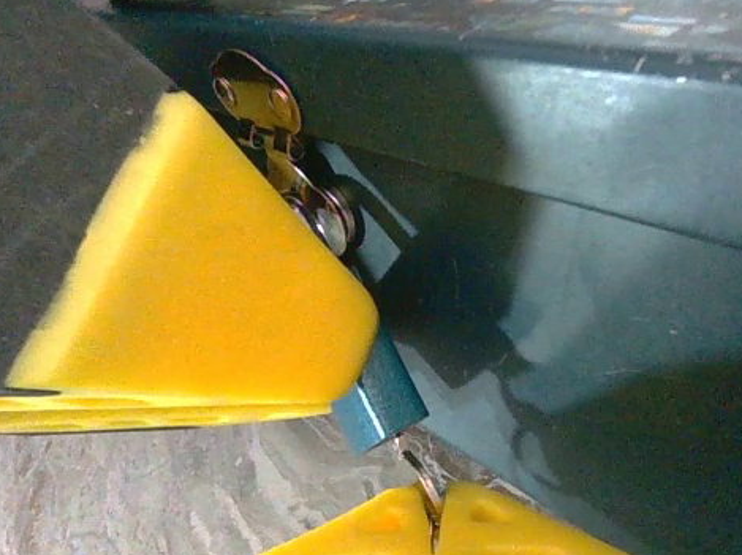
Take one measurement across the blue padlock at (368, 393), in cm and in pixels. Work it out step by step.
True size ≈ 1.3 cm
Edge pixels: (333, 412), (408, 373)
Size in pixels = √((408 − 333)² + (412 − 373)²) = 85 px
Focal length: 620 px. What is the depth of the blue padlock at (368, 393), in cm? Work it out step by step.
Depth = focal length × true size ÷ size in pixels = 620 × 1.3 ÷ 85 = 9.5 cm
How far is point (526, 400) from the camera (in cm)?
9.7
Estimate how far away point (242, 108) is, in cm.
9.7
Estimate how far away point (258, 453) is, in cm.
18.3
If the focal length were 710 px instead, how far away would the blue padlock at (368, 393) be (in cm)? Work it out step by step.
Depth = focal length × true size ÷ size in pixels = 710 × 1.3 ÷ 85 = 10.9 cm
